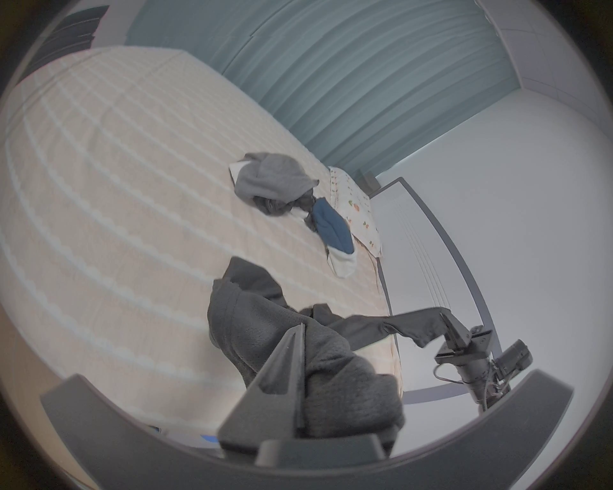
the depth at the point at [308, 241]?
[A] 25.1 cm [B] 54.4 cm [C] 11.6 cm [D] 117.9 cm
B
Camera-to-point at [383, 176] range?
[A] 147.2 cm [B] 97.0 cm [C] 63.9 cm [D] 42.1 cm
A
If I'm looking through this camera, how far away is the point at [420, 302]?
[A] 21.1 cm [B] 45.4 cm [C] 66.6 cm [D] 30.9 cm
C
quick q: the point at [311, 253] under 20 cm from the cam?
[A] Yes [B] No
B
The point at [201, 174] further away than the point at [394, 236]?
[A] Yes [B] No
B
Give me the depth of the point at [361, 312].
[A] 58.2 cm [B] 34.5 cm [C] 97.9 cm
A
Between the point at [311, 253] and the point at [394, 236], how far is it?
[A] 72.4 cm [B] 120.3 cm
A
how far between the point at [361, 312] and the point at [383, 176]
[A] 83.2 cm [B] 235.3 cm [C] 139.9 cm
C
